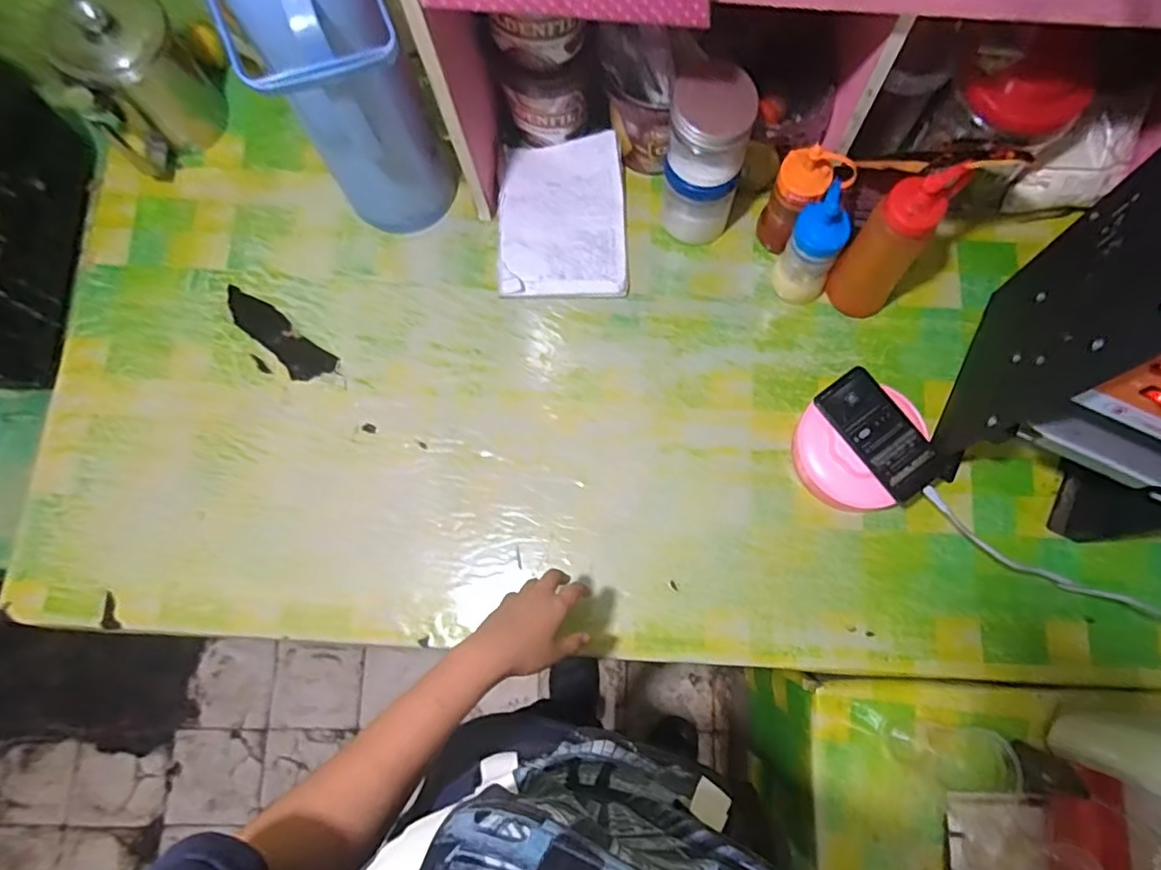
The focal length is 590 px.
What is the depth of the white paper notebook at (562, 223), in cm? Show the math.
Edges: (566, 141), (566, 297)
Real size ≈ 19.9 cm
Size in pixels = 297 - 141 = 156 px
Depth = focal length · real size / size in pixels = 590 · 19.9 / 156 = 75.3 cm
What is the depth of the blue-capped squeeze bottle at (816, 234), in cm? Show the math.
Edges: (841, 180), (782, 299)
Real size ≈ 15.7 cm
Size in pixels = √((841 - 782)² + (299 - 180)²) = 133 px
Depth = focal length · real size / size in pixels = 590 · 15.7 / 133 = 69.6 cm
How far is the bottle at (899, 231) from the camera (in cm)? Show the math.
Edges: (953, 166), (847, 316)
Real size ≈ 20.9 cm
Size in pixels = √((953 - 847)² + (316 - 166)²) = 184 px
Depth = focal length · real size / size in pixels = 590 · 20.9 / 184 = 67.0 cm
